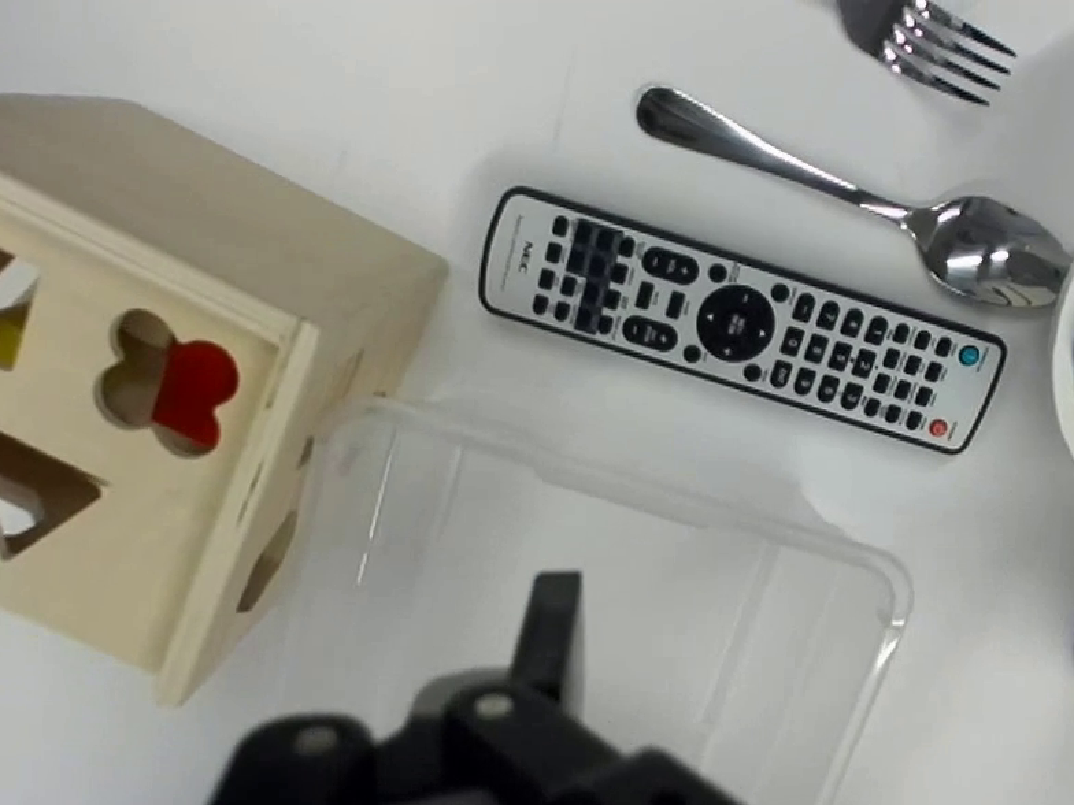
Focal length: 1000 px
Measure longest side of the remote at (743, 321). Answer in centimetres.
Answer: Probably 20 centimetres.
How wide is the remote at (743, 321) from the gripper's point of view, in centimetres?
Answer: Best guess: 5 centimetres.
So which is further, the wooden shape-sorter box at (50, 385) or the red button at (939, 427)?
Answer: The red button is the more distant one.
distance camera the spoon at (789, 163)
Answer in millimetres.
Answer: Looks like 377 millimetres.
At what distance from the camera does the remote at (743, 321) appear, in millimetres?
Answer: It's roughly 379 millimetres from the lens.
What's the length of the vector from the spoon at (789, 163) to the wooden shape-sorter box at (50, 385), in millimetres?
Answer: It comes to 258 millimetres.
